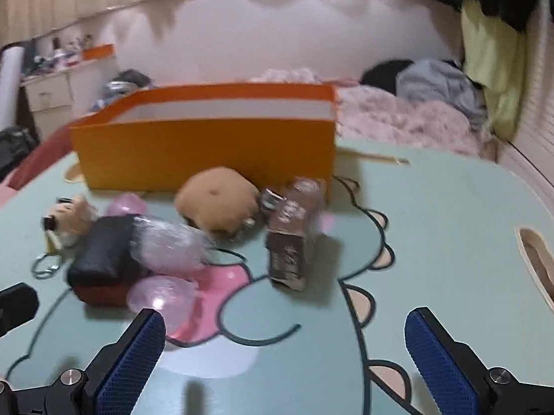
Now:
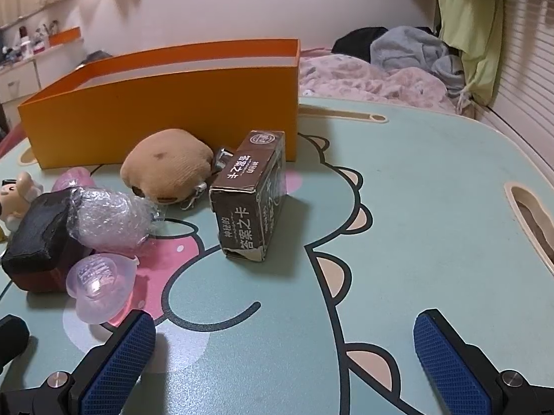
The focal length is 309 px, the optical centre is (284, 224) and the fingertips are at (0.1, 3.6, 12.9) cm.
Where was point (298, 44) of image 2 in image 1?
[333, 91]
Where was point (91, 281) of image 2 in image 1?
[155, 299]
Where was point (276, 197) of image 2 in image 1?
[315, 237]
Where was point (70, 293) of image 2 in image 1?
[132, 307]
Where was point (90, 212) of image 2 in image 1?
[155, 239]
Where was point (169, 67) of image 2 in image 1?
[214, 106]
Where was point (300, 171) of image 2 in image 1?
[333, 212]
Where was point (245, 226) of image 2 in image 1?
[292, 261]
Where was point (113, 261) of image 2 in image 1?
[175, 283]
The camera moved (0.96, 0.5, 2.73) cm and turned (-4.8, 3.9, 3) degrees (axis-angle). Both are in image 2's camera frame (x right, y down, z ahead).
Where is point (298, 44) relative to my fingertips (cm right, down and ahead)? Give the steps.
Same point in image 1: (333, 91)
Lens distortion: too large to triangulate
Depth by eye ≈ 23.9 cm
Right of the camera ≈ 1.2 cm
Down from the camera ≈ -15.8 cm
From the fingertips = (right, down, depth) − fingertips = (1.2, -15.8, 23.9) − (0.1, 3.6, 12.9) = (1.1, -19.4, 11.0) cm
If I closed now, would that point be between the fingertips? no
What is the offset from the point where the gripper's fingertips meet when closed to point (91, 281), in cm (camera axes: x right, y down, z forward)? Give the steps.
Same point in image 1: (155, 299)
Lens distortion: too large to triangulate
Depth by eye ≈ 11.2 cm
Right of the camera ≈ -8.3 cm
Down from the camera ≈ 2.5 cm
From the fingertips = (right, down, depth) − fingertips = (-8.3, 2.5, 11.2) − (0.1, 3.6, 12.9) = (-8.4, -1.1, -1.7) cm
If I closed now, would that point be between the fingertips? no
